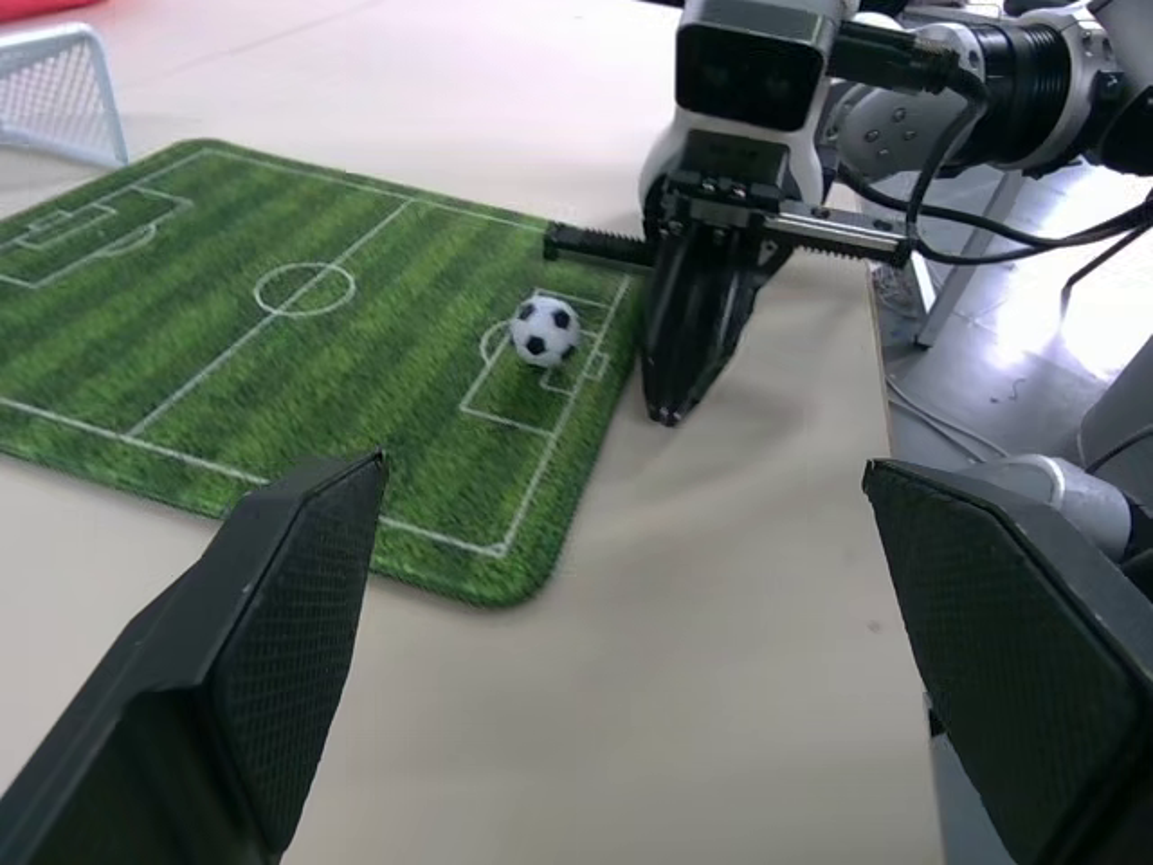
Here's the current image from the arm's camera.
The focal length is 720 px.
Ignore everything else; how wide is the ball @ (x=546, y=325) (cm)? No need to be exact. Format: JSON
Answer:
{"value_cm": 2}
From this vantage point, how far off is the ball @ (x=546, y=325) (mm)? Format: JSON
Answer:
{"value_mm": 213}
